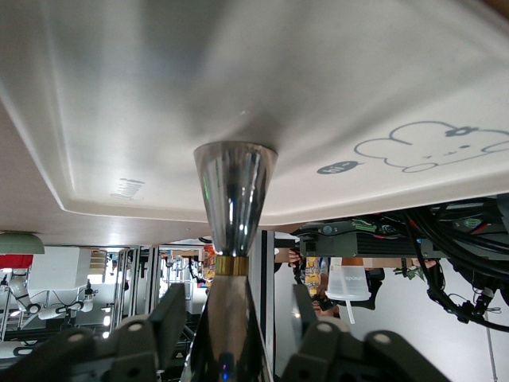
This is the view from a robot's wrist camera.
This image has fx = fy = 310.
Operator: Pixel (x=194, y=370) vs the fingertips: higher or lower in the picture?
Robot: lower
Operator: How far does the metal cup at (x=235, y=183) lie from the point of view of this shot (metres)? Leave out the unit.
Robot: 0.138
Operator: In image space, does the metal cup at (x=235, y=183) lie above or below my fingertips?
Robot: above
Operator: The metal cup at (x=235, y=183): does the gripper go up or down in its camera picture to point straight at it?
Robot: up
